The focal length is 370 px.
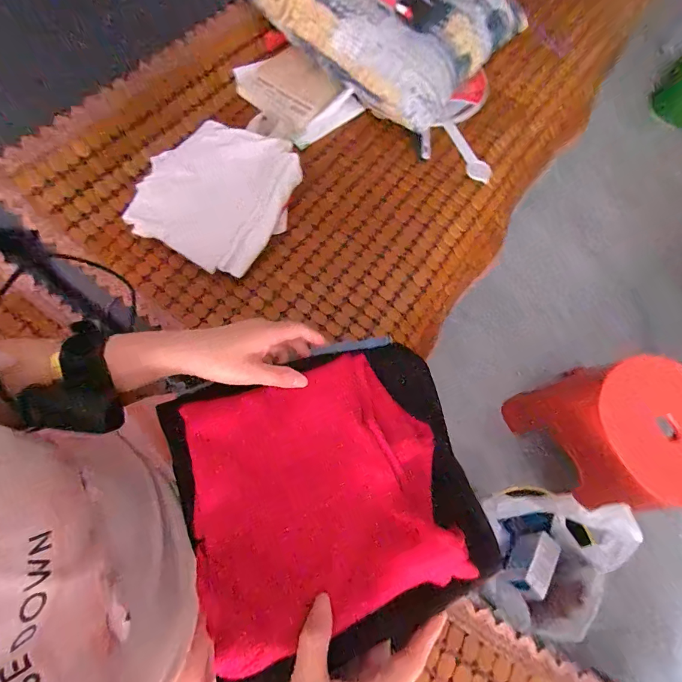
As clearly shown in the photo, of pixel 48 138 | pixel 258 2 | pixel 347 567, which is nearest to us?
pixel 347 567

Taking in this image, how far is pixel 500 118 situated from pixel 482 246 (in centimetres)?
23.4

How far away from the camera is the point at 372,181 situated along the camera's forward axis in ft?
2.046

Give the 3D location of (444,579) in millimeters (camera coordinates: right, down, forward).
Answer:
(81, 186, 287)

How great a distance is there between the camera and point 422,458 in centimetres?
33.5

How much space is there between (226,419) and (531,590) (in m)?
0.611

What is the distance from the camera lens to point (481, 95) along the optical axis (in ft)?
2.242

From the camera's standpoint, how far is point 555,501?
620 millimetres

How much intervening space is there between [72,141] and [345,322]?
44.6cm

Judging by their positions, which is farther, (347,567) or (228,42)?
(228,42)

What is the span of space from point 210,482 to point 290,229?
1.303 ft

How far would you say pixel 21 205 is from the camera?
0.522 metres

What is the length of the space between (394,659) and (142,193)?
1.978ft

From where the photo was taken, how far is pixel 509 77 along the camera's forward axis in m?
0.699

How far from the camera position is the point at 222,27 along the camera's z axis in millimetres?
603

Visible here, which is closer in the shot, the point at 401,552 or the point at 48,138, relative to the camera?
the point at 401,552

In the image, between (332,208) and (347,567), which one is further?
(332,208)

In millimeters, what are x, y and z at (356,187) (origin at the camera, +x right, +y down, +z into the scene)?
(27, -258, 621)

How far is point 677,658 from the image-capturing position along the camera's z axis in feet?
2.795

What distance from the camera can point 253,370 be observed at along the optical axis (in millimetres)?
340

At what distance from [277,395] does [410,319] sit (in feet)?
0.944

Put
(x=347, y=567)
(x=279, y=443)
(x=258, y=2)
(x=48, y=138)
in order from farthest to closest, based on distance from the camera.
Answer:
(x=258, y=2), (x=48, y=138), (x=279, y=443), (x=347, y=567)

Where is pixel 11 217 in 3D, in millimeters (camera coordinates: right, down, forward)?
(-469, -175, 524)
